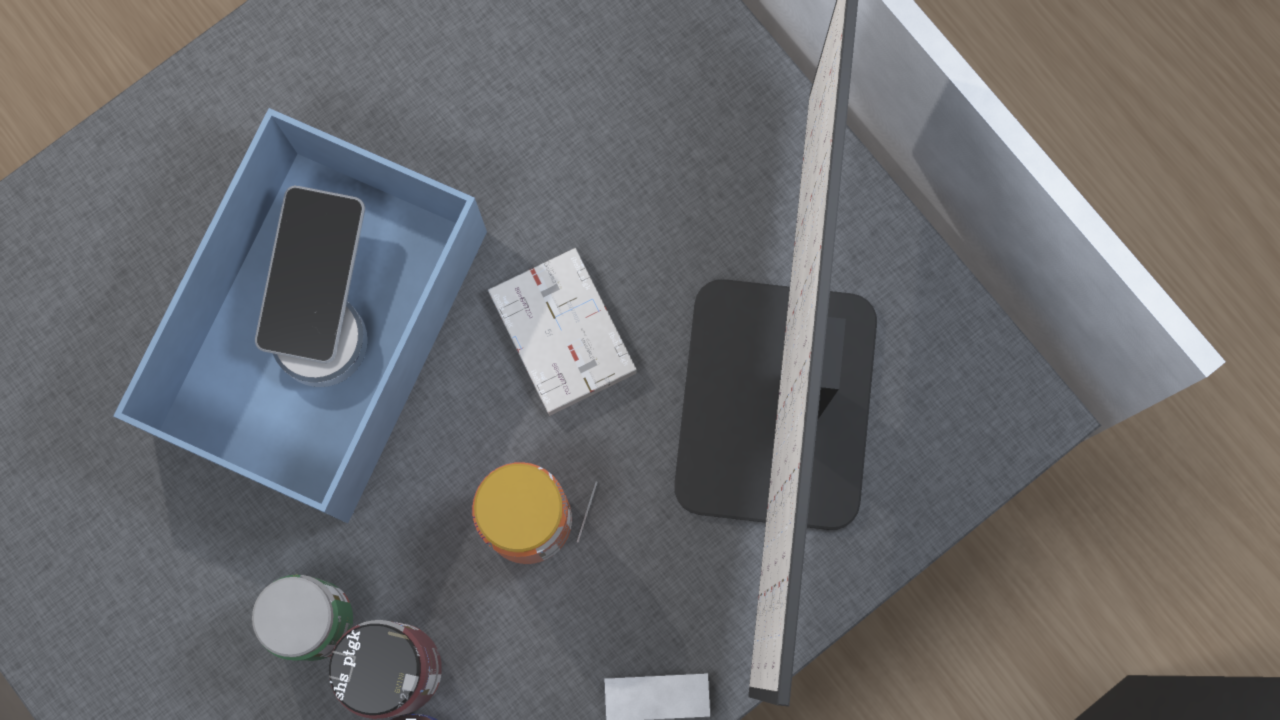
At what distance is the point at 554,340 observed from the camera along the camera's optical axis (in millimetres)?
1599

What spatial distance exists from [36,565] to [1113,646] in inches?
52.47

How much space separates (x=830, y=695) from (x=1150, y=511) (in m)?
0.479

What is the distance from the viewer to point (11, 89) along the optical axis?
236.6 centimetres

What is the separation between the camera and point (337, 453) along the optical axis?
1602 millimetres

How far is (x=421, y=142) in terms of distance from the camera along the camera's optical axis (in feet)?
5.435

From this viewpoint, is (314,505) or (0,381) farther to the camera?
(0,381)

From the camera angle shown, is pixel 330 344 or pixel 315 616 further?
pixel 330 344

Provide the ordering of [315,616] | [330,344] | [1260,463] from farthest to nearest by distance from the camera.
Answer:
[1260,463] → [330,344] → [315,616]

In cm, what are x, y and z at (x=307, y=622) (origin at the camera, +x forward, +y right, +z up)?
(147.6, -28.1, -22.2)

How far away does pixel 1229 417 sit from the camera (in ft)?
7.489

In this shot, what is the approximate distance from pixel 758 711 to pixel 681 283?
0.791m

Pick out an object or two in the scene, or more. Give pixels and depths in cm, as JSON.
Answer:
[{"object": "phone", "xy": [310, 274], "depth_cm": 157.5}, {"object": "monitor", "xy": [751, 378], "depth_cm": 160.6}]

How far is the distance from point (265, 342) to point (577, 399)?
0.286 meters

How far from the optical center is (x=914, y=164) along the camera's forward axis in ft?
5.418

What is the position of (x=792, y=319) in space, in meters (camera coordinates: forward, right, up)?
(1.432, 0.125, 0.033)

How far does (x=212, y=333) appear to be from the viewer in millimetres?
1622

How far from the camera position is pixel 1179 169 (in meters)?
2.341
